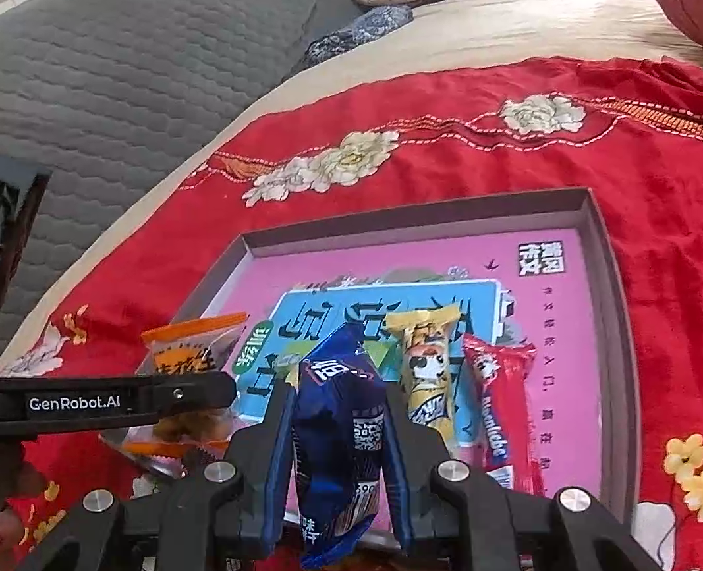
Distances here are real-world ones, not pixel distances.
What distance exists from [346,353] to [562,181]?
0.854 feet

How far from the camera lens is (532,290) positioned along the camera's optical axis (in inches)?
8.96

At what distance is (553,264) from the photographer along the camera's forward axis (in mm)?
235

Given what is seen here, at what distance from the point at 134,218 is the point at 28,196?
577mm

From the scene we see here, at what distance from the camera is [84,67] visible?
0.622 metres

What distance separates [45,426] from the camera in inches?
3.77

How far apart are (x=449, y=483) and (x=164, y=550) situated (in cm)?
5.5

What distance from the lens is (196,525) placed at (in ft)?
0.198

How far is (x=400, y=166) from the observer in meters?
0.386

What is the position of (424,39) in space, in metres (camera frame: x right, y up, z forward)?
(0.186, 0.611, 0.860)

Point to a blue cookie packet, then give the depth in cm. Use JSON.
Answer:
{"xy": [340, 422], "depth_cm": 9.9}

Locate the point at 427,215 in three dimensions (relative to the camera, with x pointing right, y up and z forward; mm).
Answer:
(56, 51, 291)

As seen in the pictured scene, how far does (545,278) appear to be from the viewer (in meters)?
0.230

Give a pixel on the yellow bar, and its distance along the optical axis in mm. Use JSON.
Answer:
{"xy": [425, 376], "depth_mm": 174}

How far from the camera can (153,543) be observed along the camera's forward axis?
6.2 centimetres

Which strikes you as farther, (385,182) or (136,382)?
(385,182)

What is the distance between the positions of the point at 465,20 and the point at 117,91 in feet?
2.951

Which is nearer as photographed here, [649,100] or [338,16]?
[649,100]

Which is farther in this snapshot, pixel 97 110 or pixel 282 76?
pixel 282 76
